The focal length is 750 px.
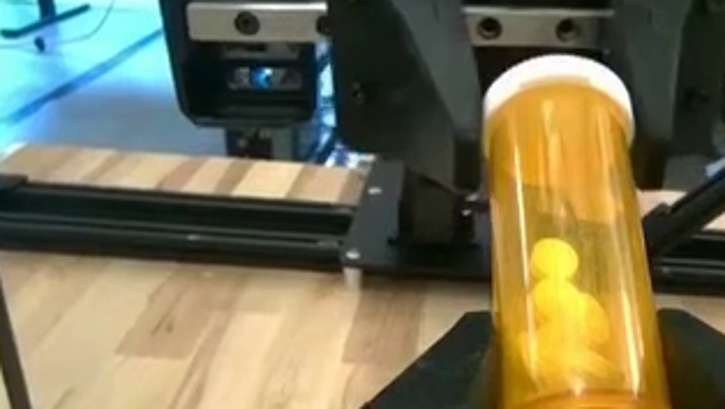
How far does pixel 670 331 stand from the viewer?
0.09 metres

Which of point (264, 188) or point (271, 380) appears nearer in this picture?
point (271, 380)

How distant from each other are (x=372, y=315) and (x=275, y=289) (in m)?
0.07

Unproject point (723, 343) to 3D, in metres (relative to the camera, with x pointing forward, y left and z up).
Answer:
(0.086, -0.045, -0.017)

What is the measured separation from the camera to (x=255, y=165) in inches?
27.94

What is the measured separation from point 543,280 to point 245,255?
46.8 cm

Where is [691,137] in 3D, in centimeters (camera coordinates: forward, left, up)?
(17.6, -8.2, 1.7)

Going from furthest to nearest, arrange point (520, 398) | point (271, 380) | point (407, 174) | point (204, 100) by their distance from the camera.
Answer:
point (407, 174)
point (271, 380)
point (204, 100)
point (520, 398)

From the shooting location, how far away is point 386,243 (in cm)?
53.8

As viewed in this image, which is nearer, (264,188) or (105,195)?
(105,195)

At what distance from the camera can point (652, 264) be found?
1.698 feet

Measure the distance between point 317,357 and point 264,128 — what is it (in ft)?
0.90

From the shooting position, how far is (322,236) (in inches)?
22.09

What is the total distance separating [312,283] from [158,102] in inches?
110.02

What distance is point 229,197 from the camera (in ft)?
2.02

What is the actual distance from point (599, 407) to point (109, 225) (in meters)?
0.54

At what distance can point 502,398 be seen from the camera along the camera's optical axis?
93mm

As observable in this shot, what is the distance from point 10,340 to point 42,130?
2.77 meters

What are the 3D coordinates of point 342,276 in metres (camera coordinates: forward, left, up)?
(0.542, 0.011, -0.051)

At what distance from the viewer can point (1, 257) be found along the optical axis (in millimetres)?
567

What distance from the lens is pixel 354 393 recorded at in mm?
428

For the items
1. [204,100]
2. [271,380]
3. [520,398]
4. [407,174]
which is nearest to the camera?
[520,398]

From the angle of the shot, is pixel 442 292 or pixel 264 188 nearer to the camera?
pixel 442 292
